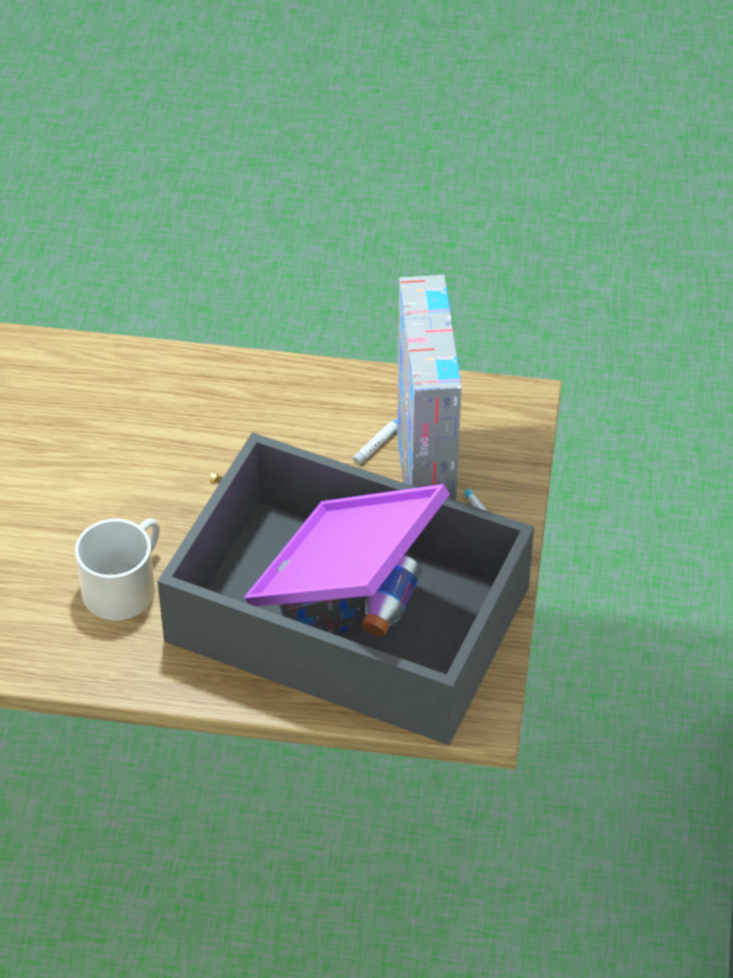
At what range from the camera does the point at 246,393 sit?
10.214ft

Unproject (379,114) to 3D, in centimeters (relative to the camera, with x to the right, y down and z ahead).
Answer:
(2.5, -73.7, 455.3)

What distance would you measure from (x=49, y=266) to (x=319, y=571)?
5.514 ft

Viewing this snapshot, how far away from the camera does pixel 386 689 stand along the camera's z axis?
106.82 inches

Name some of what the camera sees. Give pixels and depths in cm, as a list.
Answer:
- bottle (391, 597): 274.7 cm
- tray (347, 546): 277.4 cm

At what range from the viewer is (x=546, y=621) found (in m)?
3.742

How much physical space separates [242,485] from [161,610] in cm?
20.6

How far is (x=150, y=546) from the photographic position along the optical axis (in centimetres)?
283.0

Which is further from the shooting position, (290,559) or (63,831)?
(63,831)

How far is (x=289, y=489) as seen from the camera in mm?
2938

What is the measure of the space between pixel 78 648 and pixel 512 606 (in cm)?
53.3

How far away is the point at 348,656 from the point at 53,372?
693 millimetres

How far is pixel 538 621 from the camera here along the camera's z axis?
3.742 metres

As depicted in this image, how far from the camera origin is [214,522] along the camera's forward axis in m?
2.841

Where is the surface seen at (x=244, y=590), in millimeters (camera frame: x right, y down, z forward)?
(-152, 127, 2891)

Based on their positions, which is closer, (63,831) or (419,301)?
(419,301)

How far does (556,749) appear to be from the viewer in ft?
11.747
